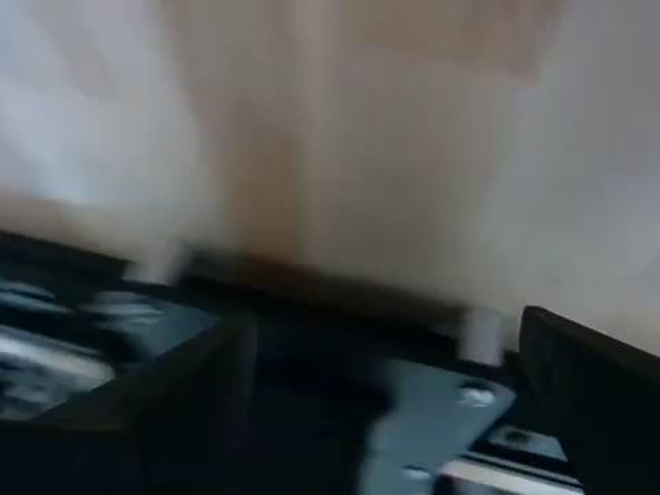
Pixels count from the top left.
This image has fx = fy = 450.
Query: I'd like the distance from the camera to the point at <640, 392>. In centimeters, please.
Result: around 6.6 centimeters
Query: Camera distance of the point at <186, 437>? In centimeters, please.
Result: around 7.2 centimeters
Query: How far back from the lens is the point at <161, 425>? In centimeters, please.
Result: around 6.5 centimeters
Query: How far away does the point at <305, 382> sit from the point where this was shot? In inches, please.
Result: around 5.7 inches
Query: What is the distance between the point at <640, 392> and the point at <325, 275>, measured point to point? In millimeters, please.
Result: around 103 millimeters
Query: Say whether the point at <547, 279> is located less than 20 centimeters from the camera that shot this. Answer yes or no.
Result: yes
